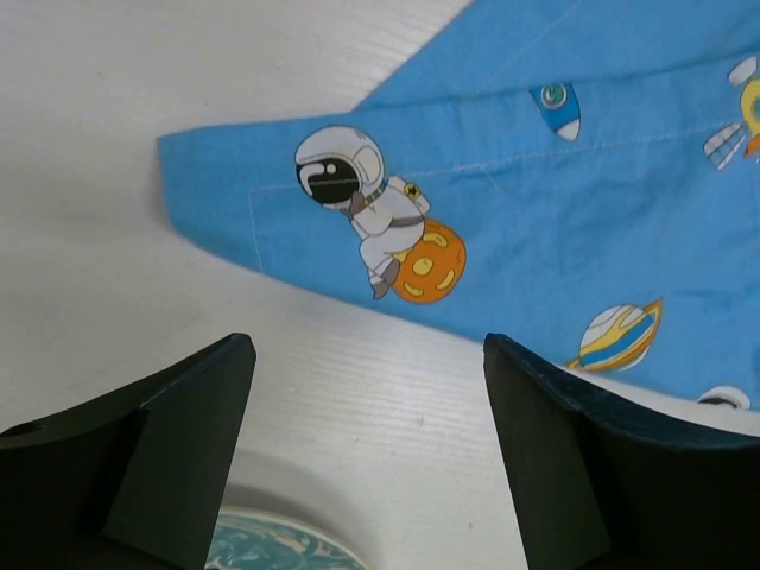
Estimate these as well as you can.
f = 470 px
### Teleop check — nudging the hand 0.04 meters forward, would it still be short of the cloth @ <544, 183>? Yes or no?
yes

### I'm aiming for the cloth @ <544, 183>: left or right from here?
right

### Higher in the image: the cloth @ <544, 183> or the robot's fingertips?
the cloth @ <544, 183>

